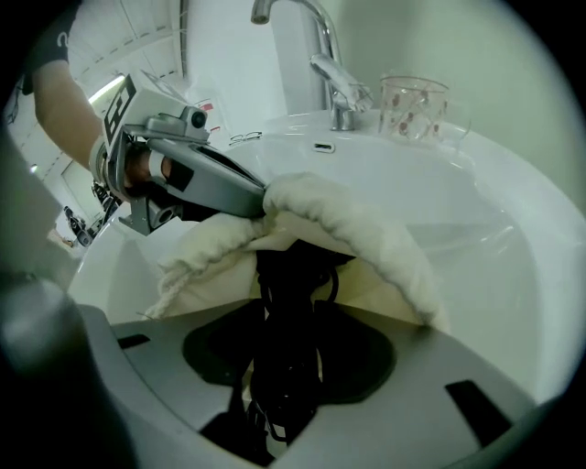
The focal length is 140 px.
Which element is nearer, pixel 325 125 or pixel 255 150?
pixel 325 125

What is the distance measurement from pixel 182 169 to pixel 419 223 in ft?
0.85

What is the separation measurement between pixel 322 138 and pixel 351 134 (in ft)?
0.18

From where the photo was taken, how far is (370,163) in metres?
0.18

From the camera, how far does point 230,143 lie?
1.542ft

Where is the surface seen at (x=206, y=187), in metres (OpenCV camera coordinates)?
(-0.059, -0.031, 0.083)

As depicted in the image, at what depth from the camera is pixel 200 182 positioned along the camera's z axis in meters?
0.08

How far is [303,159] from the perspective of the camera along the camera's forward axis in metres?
0.28

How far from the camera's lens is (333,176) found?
242mm

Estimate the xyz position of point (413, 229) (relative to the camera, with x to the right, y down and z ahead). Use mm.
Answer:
(169, -4, 160)

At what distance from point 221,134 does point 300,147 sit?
1.20m

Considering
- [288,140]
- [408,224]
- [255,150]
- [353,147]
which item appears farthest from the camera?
[255,150]

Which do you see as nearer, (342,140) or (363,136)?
(363,136)

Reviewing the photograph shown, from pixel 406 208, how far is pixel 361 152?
10.7 centimetres

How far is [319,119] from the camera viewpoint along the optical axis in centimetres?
29.2

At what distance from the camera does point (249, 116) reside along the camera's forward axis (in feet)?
1.87

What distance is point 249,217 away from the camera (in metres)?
0.10
